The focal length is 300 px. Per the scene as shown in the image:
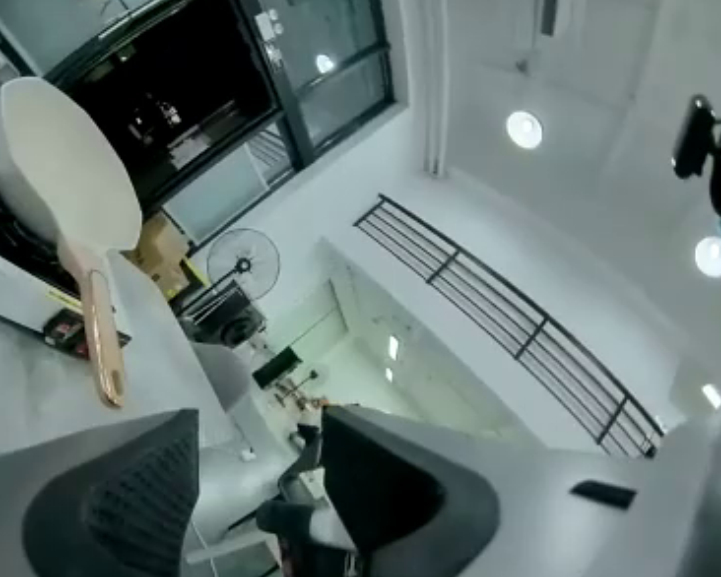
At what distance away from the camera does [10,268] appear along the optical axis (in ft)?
0.559

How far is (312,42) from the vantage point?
106.75 inches

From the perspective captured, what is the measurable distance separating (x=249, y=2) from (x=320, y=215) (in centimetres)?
268.8

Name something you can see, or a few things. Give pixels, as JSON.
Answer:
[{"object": "pan", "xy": [64, 176]}]

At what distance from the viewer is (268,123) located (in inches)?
114.09

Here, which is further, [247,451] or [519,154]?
[519,154]

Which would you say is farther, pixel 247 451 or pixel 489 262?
pixel 489 262

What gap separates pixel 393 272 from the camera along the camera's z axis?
4175 mm

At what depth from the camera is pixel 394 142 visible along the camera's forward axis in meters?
4.181

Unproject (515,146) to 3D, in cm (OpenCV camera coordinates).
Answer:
(203.0, -171.5, 356.4)

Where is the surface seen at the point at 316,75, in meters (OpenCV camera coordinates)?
(-0.386, -2.516, 3.039)

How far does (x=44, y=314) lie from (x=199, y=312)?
315.2 cm

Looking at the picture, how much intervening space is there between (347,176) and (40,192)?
400.8cm

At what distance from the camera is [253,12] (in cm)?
192.9

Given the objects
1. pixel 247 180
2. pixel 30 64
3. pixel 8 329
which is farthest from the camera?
pixel 247 180

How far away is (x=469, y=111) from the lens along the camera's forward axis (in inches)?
144.79

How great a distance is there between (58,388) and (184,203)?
3179 mm

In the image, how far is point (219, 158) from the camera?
8.931ft
